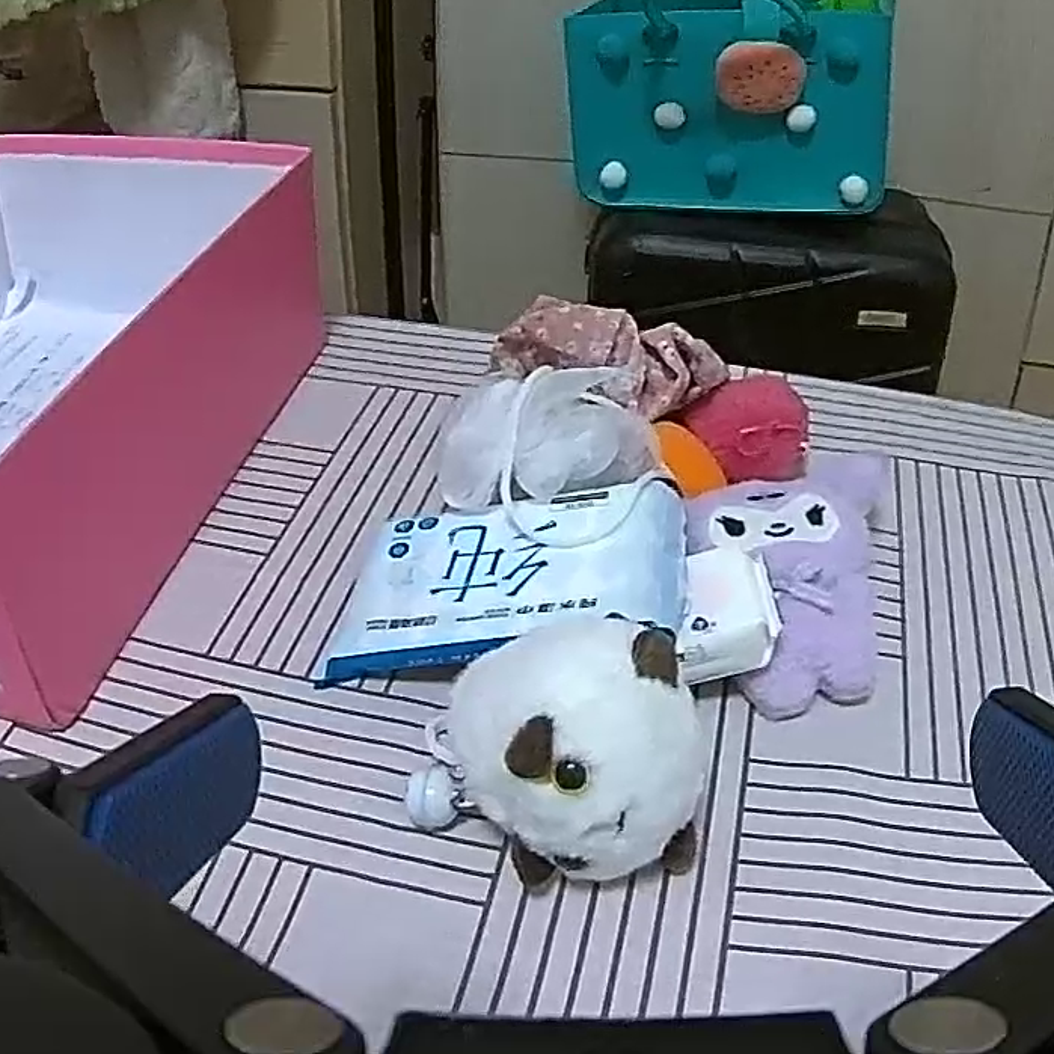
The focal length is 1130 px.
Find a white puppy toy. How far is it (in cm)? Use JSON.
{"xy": [569, 736], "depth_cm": 27.9}
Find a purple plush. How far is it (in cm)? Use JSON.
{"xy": [802, 525], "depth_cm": 40.4}
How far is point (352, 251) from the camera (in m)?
1.438
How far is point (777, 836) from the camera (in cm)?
33.0
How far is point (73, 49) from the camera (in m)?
1.278
